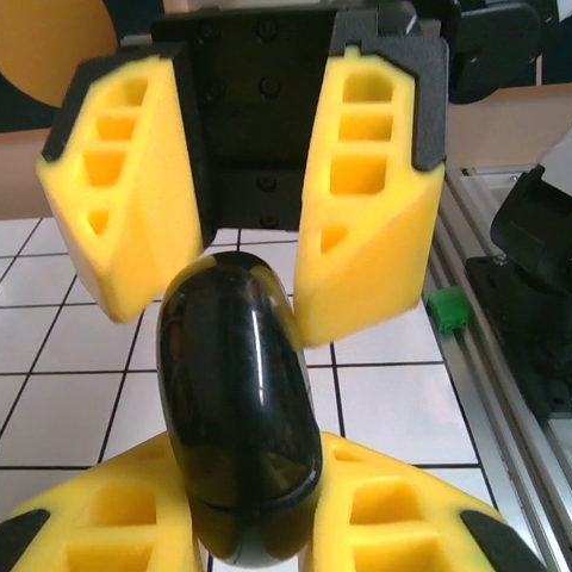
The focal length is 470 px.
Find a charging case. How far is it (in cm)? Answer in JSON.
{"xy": [238, 405], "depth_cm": 5.9}
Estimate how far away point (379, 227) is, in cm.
8.3
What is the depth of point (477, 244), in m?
0.55
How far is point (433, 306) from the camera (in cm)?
47.1
